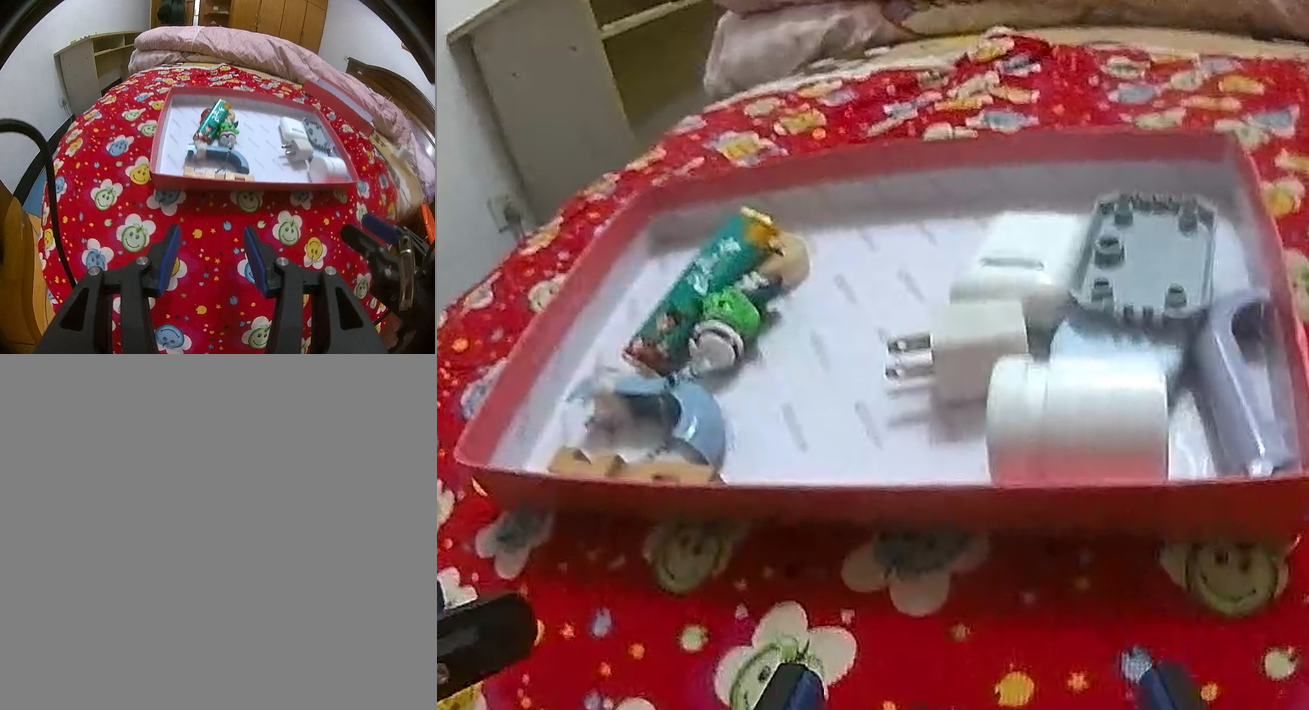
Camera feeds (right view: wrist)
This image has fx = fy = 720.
Along the camera's viewing axis, the white cylinder at pixel [1078, 416] is sixteen centimetres out.
Seen from the camera, the grey plate at pixel [1147, 257] lies at a depth of twenty-three centimetres.
Of the shallow red box at pixel [892, 505] and the green tube at pixel [705, 283], the one farther from the camera is the green tube.
